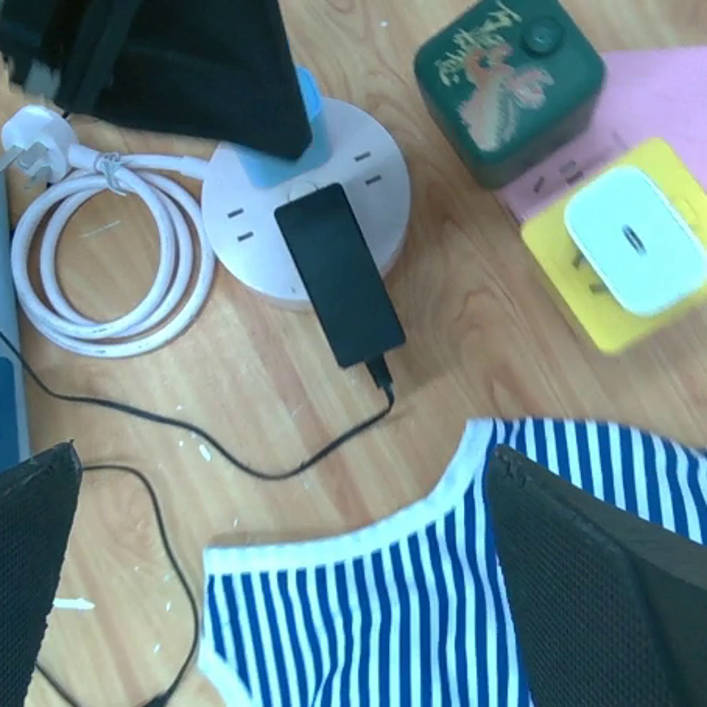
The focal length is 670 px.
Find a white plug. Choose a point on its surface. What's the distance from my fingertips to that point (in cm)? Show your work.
Where the fingertips would meet: pixel (281, 458), depth ≈ 14.9 cm
White plug: pixel (36, 131), depth ≈ 32.7 cm
Forward = object depth - fingertip depth = 32.7 - 14.9 = 17.8 cm
Right of the fingertips ≈ -12.8 cm
Down from the fingertips ≈ -13.7 cm
Distance = √(forward² + right² + down²) = √(17.8² + (-12.8)² + (-13.7)²) = 25.9 cm
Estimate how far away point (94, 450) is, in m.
0.35
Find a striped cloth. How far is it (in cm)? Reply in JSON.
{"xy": [357, 653], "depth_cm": 31.5}
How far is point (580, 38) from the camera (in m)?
0.24
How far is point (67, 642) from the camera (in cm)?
34.1
